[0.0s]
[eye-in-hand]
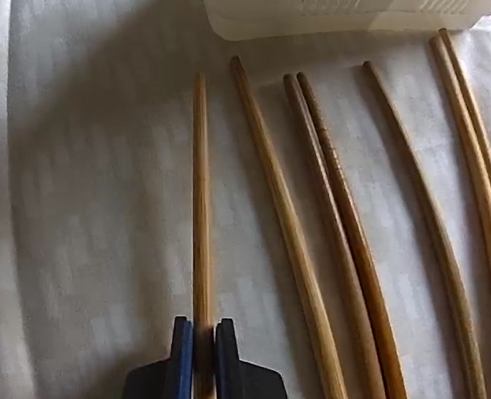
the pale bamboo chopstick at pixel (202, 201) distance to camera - 13.9 cm
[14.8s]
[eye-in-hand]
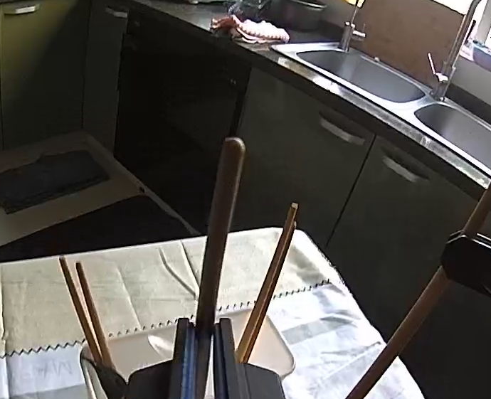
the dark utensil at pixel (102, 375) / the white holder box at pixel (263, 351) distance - 11.8 cm
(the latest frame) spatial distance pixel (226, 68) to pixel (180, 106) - 25.7 cm
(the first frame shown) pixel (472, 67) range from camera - 17.9 cm
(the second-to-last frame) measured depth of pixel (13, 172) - 13.8 cm
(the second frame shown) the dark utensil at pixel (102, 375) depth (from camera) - 26.3 cm
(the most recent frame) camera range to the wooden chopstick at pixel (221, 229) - 12.0 cm
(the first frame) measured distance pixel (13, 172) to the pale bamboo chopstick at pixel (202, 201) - 6.8 cm
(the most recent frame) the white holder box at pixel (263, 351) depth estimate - 31.2 cm
